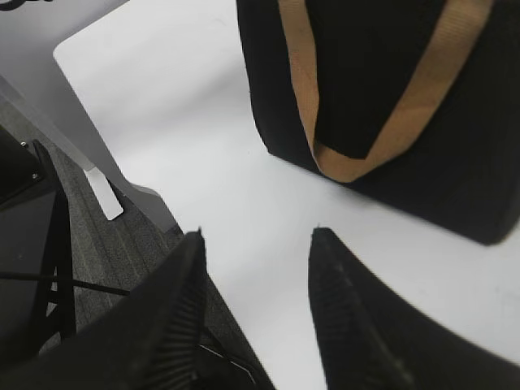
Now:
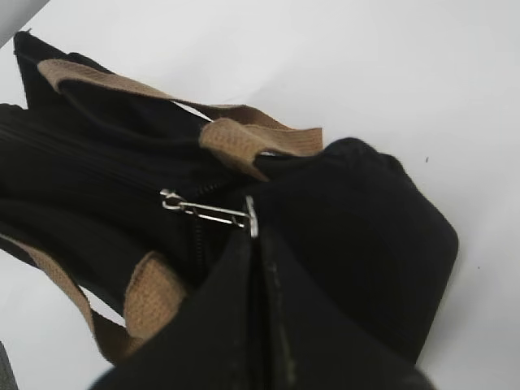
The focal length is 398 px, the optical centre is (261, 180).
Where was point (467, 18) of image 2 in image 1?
out of view
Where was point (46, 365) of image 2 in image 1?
[208, 202]
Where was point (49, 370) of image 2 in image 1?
[211, 206]
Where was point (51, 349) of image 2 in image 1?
[213, 192]
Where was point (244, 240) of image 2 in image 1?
on the gripper
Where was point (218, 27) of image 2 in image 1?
out of view
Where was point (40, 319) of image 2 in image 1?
[200, 173]
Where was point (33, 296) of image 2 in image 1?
[193, 159]
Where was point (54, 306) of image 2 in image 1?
[215, 164]
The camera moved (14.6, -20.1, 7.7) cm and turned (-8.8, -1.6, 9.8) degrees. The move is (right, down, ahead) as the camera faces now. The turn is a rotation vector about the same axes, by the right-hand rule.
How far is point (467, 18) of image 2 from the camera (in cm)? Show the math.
Same point in image 1: out of view, so can't triangulate
Estimated depth: about 31.2 cm
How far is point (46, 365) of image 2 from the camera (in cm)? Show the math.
Same point in image 1: (208, 202)
Lens distortion: small
With the camera's turn undone = (208, 202) rotated by (8.8, 1.6, -9.8) degrees = (218, 149)
Disparity in y = 149 - 365 = -216 px
Pixels from centre = 149 - 180 = -31 px
Depth = (focal length * move down - pixels from centre * move ahead) / disparity = (398 * (-20.1) - (-31) * 7.7) / (-216) = (-7999.8 - (-238.7)) / (-216) = -7761.1 / (-216) = 35.9 cm
